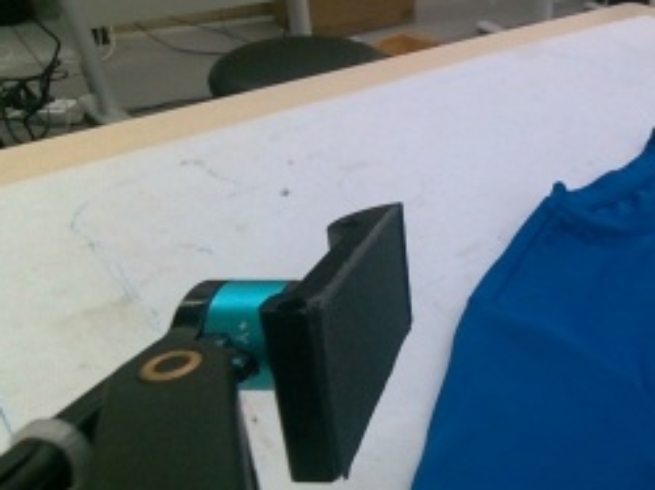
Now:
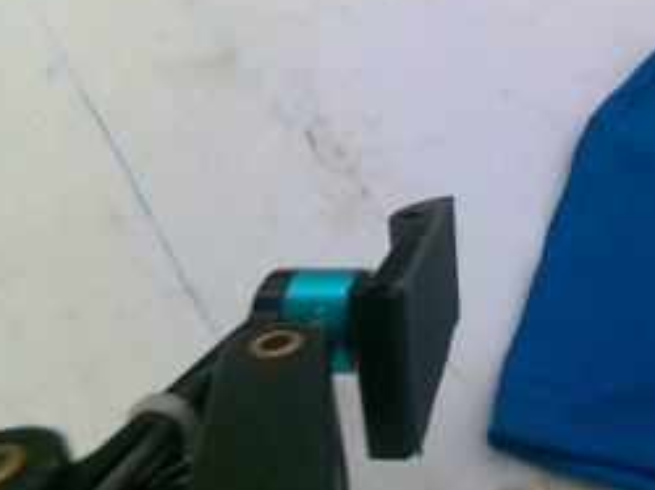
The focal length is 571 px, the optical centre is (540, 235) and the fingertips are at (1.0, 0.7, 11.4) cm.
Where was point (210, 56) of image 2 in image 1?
[109, 302]
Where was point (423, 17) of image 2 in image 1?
[316, 218]
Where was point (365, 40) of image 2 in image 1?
[260, 254]
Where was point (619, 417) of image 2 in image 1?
out of view
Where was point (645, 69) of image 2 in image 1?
[523, 234]
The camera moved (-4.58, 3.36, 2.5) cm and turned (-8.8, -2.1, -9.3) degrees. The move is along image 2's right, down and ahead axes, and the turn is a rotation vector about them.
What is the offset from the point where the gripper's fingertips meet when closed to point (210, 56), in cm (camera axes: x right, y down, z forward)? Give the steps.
Same point in image 1: (109, 302)
Lens distortion: small
Corrected for the turn = (109, 302) rotated by (8.8, 2.1, 9.3) degrees = (142, 147)
Disparity in y = 147 - 56 = 91 px
Pixels from centre = 147 - 235 = -88 px
Depth = (focal length * move down - pixels from centre * move ahead) / disparity = (571 * 3.36 - (-88) * 2.5) / 91 = (1918.56 - (-220)) / 91 = 2138.56 / 91 = 23.5 cm
Right of the camera ~ -13.7 cm
Down from the camera ~ -7.5 cm
Offset = (right, down, depth) - fingertips = (-13.7, -7.5, 23.5) - (1.0, 0.7, 11.4) = (-14.7, -8.2, 12.1) cm
Would closing now pinch that exact spot? no
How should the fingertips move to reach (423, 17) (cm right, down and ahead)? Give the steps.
Same point in image 1: (316, 218)
Lens distortion: small
Corrected for the turn = (316, 218) rotated by (8.8, 2.1, 9.3) degrees = (348, 95)
Disparity in y = 95 - 17 = 78 px
Pixels from centre = 95 - 235 = -140 px
Depth = (focal length * move down - pixels from centre * move ahead) / disparity = (571 * 3.36 - (-140) * 2.5) / 78 = (1918.56 - (-350)) / 78 = 2268.56 / 78 = 29.1 cm
Right of the camera = (x - centre x) * depth / focal length = (423 - 540) * 29.1 / 571 = -6.0 cm
Down from the camera = (y - centre y) * depth / focal length = (17 - 235) * 29.1 / 571 = -11.1 cm
Offset = (right, down, depth) - fingertips = (-6.0, -11.1, 29.1) - (1.0, 0.7, 11.4) = (-7.0, -11.8, 17.7) cm
Would closing now pinch that exact spot? no
